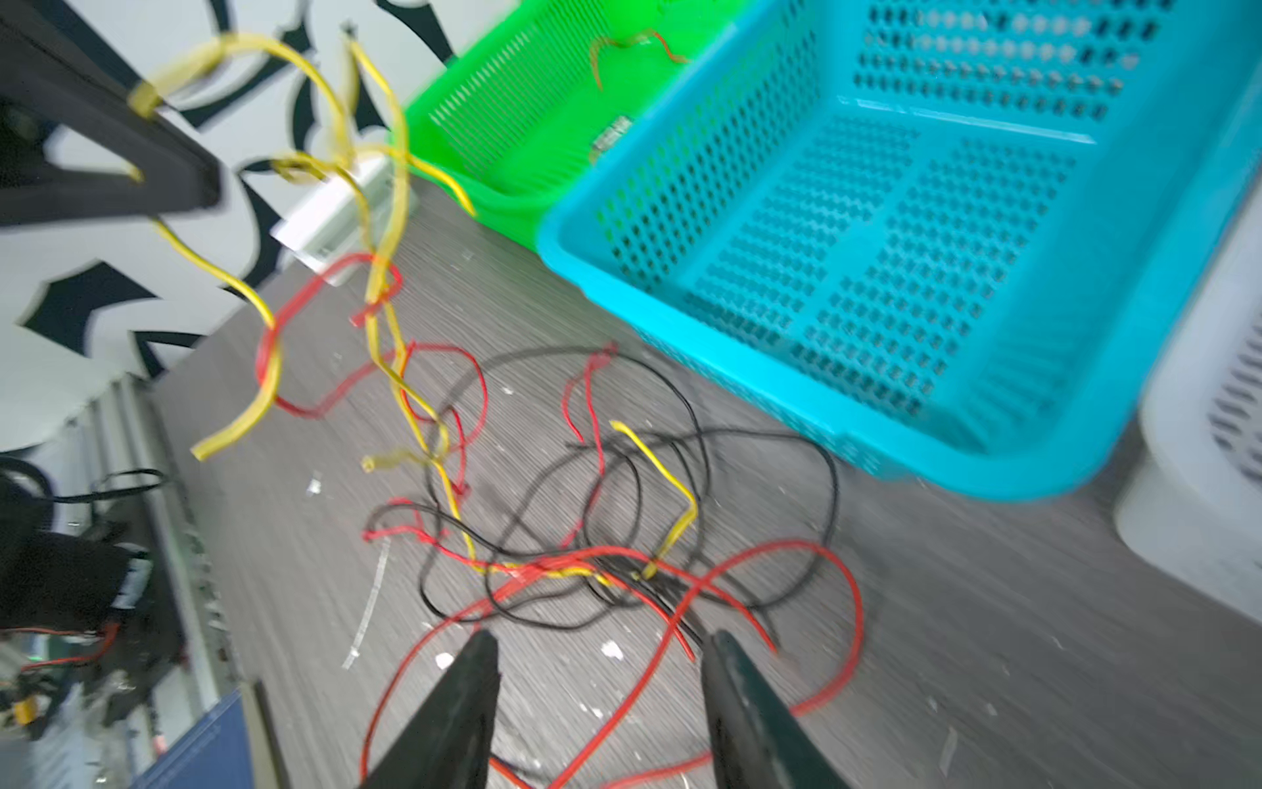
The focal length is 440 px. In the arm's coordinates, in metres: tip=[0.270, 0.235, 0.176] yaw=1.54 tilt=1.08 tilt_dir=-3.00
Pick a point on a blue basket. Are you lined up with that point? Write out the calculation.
Blue basket: pixel (904, 220)
Where the gripper would land, going straight down: (706, 689)
Offset right in the picture ~ 0.169 m
Offset up in the picture ~ 0.258 m
Picture right, in the arm's axes = (cos(yaw), sin(yaw)) = (cos(1.54), sin(1.54)) = (0.031, 1.000)
Picture up, in the arm's axes = (-sin(yaw), cos(yaw)) = (-1.000, 0.031)
Move = offset right * picture right + offset up * picture up = 0.169 * (0.031, 1.000) + 0.258 * (-1.000, 0.031) = (-0.253, 0.177) m
New position = tip + move = (0.270, 0.235) + (-0.253, 0.177) = (0.017, 0.412) m
Distance to move = sqrt((-0.253)**2 + 0.177**2) = 0.309 m
Lined up (within 0.02 m)? 0.309 >= 0.02, so no
